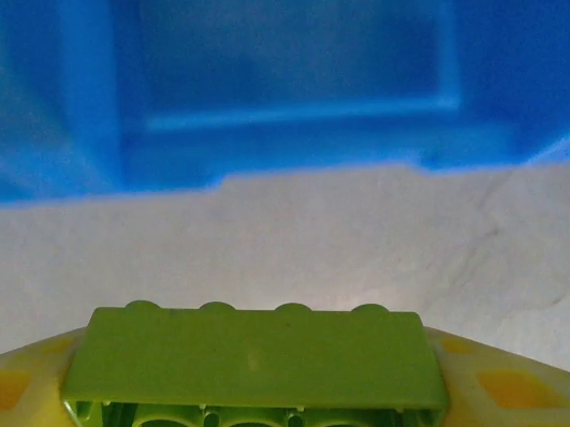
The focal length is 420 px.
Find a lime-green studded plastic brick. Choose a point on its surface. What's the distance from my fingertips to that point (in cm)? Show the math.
Where the fingertips would meet: at (254, 352), depth ~ 9.3 cm
Lime-green studded plastic brick: at (215, 377), depth ~ 7.2 cm
Forward = object depth - fingertip depth = 7.2 - 9.3 = -2.1 cm
Right of the fingertips ~ -0.7 cm
Down from the fingertips ~ -0.4 cm
Straight-line distance = sqrt(forward**2 + right**2 + down**2) = sqrt((-2.1)**2 + (-0.7)**2 + (-0.4)**2) = 2.2 cm
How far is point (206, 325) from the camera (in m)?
0.079
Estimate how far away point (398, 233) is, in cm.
20.2
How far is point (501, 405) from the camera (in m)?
0.065
